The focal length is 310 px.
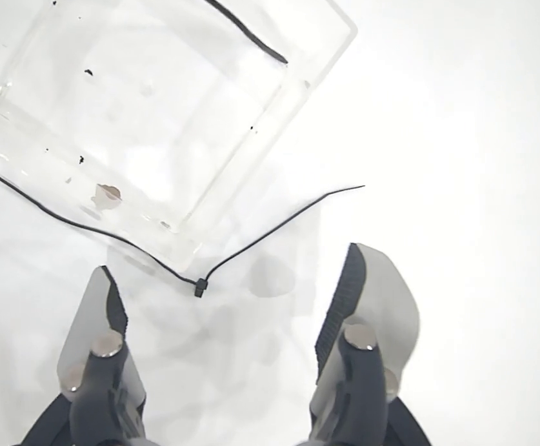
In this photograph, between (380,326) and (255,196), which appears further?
(255,196)

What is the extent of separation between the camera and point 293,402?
7.16 inches

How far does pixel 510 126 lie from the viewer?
7.40 inches

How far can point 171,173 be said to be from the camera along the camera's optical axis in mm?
133

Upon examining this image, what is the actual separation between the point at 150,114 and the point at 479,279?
0.22 meters

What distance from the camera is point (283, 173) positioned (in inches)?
5.90

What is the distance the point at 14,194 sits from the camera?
115mm

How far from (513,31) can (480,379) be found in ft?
0.74

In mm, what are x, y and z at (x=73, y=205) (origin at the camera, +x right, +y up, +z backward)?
(-84, 7, -123)

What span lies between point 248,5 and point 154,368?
0.574 feet

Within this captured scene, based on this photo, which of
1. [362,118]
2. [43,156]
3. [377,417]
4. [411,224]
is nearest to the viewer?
[377,417]

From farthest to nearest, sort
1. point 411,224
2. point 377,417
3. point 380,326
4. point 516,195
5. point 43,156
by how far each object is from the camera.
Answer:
point 516,195 > point 411,224 > point 43,156 > point 380,326 > point 377,417

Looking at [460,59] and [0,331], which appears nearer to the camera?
[0,331]

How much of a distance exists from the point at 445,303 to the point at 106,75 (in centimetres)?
22.2

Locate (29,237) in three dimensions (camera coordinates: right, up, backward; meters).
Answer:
(-0.103, -0.006, -0.120)

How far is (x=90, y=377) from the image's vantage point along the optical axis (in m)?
0.07

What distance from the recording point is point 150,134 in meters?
0.13

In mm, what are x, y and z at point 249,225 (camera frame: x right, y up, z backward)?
(-11, -2, -150)

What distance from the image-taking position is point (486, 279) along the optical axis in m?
0.21

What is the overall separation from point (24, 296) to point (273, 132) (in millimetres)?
135

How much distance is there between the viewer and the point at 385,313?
0.09m

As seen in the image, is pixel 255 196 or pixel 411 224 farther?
pixel 411 224

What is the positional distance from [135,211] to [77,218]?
0.95 inches
